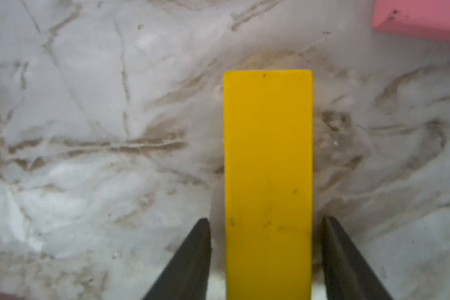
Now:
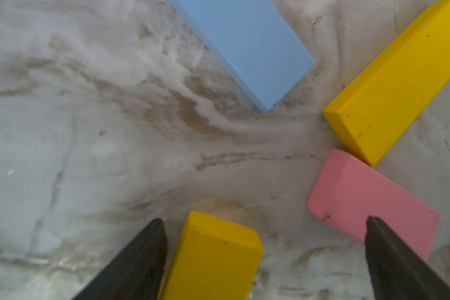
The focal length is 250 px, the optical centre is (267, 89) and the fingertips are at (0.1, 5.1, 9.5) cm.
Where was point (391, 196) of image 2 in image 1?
out of view
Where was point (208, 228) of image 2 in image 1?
[247, 72]
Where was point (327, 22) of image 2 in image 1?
out of view
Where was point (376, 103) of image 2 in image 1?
out of view
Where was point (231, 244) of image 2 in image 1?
[271, 75]
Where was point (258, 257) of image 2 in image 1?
[310, 85]
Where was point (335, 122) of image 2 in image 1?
out of view
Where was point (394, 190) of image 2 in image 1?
out of view
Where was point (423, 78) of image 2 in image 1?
out of view
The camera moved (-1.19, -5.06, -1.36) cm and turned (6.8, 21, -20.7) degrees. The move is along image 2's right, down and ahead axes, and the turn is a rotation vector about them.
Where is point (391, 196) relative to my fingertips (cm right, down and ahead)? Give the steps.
Same point in image 1: out of view, so can't triangulate
Depth by eye ~ 11.1 cm
Right of the camera ~ 5.5 cm
Down from the camera ~ 4.5 cm
Offset = (right, down, depth) - fingertips = (5.5, 4.5, 11.1) - (0.1, 5.1, 9.5) = (5.4, -0.6, 1.6) cm
Between the fingers? no
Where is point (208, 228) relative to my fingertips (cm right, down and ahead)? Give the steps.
Same point in image 1: (247, 72)
Lens distortion: small
Corrected for the turn = (247, 72) rotated by (-6.8, -21, 20.7) degrees = (152, 77)
Shift in y = 77 - 228 = -151 px
Pixels from centre = 77 - 89 = -12 px
Depth = (focal length * move down - pixels from centre * move ahead) / shift = (250 * (-5.06) - (-12) * (-1.36)) / (-151) = (-1265 - 16.32) / (-151) = -1281.32 / (-151) = 8.5 cm
Right of the camera ~ -2.0 cm
Down from the camera ~ 4.4 cm
Offset = (right, down, depth) - fingertips = (-2.0, 4.4, 8.5) - (0.1, 5.1, 9.5) = (-2.1, -0.7, -1.0) cm
Between the fingers? maybe
